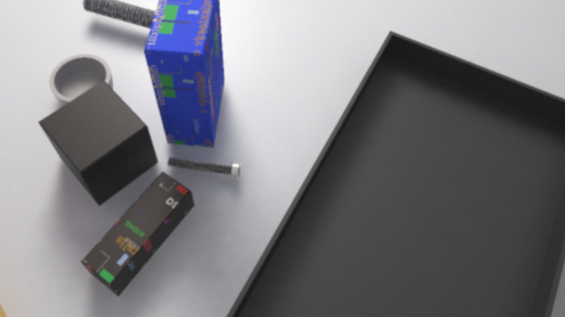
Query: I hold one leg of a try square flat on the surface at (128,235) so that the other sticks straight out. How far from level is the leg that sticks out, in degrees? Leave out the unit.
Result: 90
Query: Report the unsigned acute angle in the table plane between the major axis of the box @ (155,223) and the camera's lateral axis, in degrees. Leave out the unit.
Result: 56
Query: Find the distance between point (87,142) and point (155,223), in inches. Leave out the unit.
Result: 1.9
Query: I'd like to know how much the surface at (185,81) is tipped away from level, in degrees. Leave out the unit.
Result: 90
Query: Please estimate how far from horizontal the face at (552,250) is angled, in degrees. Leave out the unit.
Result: 90
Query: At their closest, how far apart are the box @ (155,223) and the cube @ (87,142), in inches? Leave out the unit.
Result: 0.6
